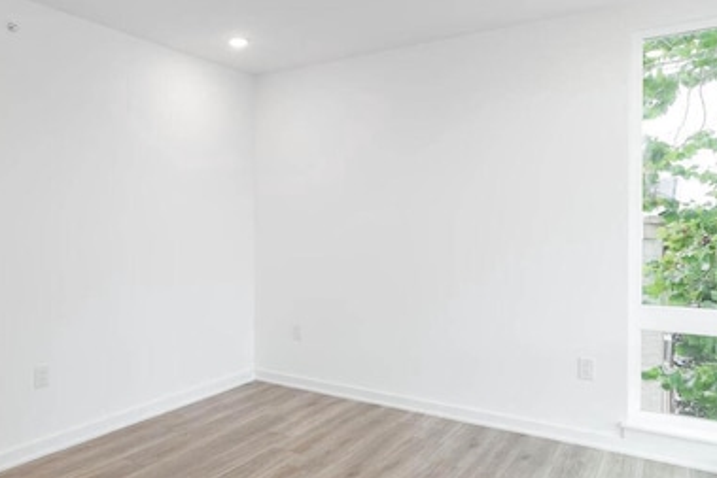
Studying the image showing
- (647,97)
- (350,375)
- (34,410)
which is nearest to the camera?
(34,410)

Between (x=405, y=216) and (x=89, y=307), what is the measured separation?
2.29 metres

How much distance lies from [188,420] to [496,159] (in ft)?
8.98

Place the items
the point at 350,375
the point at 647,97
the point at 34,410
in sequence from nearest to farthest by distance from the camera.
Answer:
the point at 34,410, the point at 647,97, the point at 350,375

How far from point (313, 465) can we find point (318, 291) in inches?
66.5

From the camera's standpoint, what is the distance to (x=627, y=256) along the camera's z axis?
3602mm

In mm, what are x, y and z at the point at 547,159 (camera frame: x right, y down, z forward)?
(1163, -496, 3820)

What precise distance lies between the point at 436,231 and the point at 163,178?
78.6 inches

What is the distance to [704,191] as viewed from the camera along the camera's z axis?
11.7ft

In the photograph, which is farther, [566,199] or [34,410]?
[566,199]

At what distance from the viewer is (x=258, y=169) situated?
4932 millimetres

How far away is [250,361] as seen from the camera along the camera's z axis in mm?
4907

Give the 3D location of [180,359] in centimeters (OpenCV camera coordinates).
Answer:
(-135, 92, 414)

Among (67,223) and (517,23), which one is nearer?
(67,223)

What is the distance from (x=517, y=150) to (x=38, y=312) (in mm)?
3157

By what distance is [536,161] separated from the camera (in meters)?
3.85

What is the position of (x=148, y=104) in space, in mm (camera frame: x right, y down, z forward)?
(-1487, -946, 3874)

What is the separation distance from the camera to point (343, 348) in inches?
178

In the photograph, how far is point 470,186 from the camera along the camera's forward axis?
13.3ft

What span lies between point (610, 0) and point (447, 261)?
1.83 m

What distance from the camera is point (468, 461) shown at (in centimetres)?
334

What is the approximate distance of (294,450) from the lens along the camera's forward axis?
3369 mm
